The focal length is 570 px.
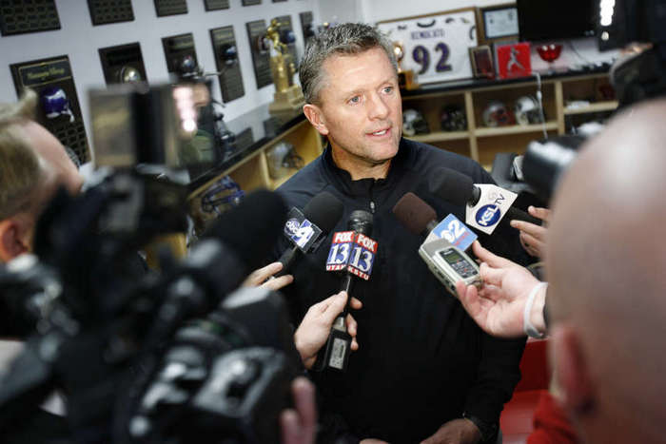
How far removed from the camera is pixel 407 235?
1644 millimetres

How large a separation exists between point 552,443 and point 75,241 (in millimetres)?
742

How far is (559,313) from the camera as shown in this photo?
0.59 metres

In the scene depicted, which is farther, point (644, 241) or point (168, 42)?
point (168, 42)

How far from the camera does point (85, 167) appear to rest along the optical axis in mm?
2576

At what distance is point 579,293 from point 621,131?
0.15 metres

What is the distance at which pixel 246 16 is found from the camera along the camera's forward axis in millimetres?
4312

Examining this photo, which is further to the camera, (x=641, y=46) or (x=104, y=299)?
(x=641, y=46)

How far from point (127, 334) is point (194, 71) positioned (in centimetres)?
299

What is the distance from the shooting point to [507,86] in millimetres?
4812

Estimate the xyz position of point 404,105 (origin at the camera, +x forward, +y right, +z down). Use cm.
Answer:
(534, 67, -109)

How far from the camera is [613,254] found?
0.50 meters

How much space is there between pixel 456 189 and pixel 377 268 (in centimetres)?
33

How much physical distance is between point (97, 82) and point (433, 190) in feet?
6.30

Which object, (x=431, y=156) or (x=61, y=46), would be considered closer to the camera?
(x=431, y=156)

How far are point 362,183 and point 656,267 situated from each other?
4.08 feet

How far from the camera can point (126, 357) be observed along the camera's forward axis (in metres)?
0.52

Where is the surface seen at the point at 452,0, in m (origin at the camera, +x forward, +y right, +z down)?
(5.31, 1.11, -2.06)

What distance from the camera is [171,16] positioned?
3.42 m

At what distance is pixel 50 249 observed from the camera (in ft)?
1.79

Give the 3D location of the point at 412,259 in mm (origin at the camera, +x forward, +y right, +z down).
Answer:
(1626, 226, 106)

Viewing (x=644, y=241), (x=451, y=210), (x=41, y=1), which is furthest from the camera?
(x=41, y=1)

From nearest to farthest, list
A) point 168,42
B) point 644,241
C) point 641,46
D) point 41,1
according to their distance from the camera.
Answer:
point 644,241, point 641,46, point 41,1, point 168,42
